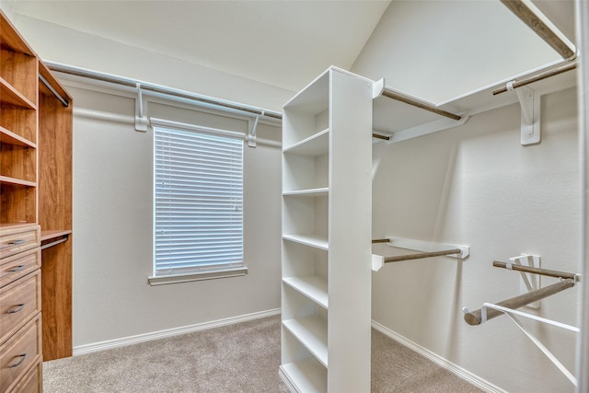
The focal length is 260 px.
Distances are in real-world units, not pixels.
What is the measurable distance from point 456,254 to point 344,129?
4.06 feet

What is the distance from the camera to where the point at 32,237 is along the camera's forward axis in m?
1.37

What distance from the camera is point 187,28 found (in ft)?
7.07

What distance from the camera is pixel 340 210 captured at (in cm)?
136

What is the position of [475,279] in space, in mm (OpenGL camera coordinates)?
(1204, -552, -1720)

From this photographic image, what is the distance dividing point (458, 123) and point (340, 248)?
125 cm

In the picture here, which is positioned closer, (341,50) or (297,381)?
(297,381)

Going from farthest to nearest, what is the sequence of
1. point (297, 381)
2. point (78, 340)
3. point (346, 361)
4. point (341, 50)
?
point (341, 50) → point (78, 340) → point (297, 381) → point (346, 361)

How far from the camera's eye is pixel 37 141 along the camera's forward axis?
146 cm

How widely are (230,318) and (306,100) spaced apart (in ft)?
7.05

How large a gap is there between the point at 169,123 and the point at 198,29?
83 cm

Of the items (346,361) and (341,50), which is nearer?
(346,361)

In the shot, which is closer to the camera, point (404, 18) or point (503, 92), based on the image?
point (503, 92)

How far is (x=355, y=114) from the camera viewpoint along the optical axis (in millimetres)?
1413

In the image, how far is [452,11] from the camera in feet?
6.13

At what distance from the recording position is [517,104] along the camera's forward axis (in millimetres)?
1516

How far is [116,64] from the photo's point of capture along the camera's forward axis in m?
2.11

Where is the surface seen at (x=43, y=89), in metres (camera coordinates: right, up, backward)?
(-1.69, 0.72, -1.74)

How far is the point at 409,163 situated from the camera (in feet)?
7.07

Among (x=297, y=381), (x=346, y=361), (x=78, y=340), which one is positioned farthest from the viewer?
(x=78, y=340)

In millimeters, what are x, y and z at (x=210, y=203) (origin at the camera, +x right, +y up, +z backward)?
(-813, -71, -2494)

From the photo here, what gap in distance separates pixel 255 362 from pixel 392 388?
964 millimetres

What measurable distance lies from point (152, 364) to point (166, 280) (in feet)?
2.06
